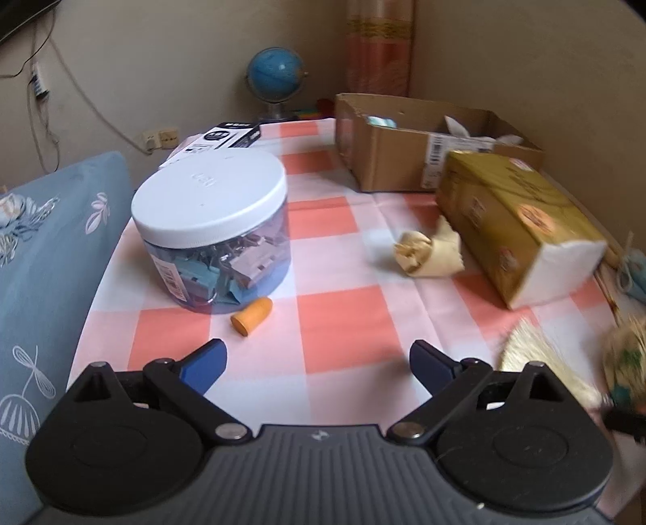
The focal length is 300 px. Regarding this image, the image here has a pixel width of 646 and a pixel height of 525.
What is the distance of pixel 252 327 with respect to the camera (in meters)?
0.17

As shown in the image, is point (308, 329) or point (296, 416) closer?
point (296, 416)

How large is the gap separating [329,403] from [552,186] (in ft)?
0.84

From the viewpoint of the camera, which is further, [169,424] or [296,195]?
[296,195]

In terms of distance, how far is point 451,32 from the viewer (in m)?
0.51

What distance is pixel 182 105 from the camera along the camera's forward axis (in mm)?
1048

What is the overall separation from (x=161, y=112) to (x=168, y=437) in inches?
54.60

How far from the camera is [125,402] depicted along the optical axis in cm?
6.2

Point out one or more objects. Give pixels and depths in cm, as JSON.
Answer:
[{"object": "white lid", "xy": [212, 230], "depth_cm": 14.6}, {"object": "orange thimble", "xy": [250, 315], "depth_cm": 17.6}, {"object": "crumpled cream cloth", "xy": [428, 252], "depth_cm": 18.9}, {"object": "cardboard box", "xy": [408, 157], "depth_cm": 25.9}, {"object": "black-and-white carton", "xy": [226, 139], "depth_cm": 35.7}]

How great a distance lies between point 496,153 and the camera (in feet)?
0.84

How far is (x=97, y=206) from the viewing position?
583 mm

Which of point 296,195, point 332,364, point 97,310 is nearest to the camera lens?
point 332,364

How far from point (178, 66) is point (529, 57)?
120.8 cm

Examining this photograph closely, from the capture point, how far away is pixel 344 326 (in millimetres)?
182

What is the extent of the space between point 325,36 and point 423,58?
1.731 feet

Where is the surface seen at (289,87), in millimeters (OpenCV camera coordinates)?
(-108, -661, 937)

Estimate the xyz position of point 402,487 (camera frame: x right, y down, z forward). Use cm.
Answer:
(1.5, 3.8, 4.2)

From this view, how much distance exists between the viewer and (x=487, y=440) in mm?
49
